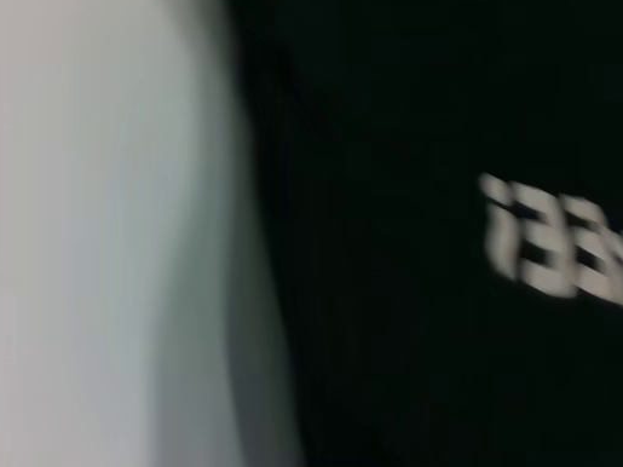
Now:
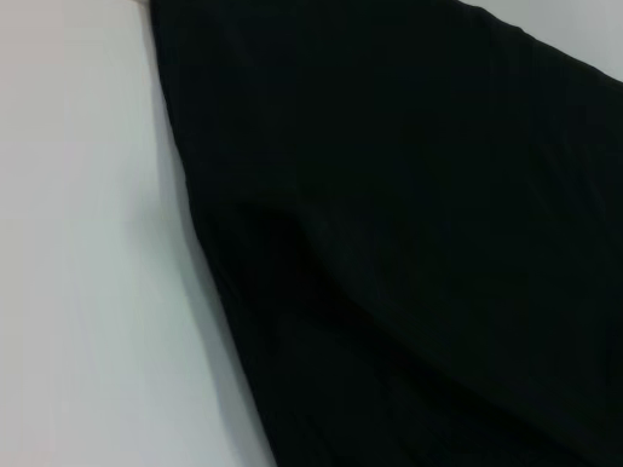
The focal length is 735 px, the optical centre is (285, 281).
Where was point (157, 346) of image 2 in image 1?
[125, 17]
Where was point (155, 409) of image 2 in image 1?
[125, 70]
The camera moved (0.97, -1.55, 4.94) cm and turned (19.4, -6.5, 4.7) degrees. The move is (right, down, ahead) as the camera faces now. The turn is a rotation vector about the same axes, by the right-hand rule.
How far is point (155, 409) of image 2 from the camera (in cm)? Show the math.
Same point in image 1: (125, 70)
Lens distortion: small
With the camera's turn undone = (125, 70) rotated by (-19.4, 6.5, -4.7) degrees = (209, 336)
Disparity in y = 336 - 409 = -73 px
Pixels from centre = 336 - 281 = 55 px
Depth = (focal length · move down - pixels from centre · move ahead) / disparity = (735 · (-1.55) - 55 · 4.94) / (-73) = (-1139.25 - 271.7) / (-73) = -1410.95 / (-73) = 19.3 cm
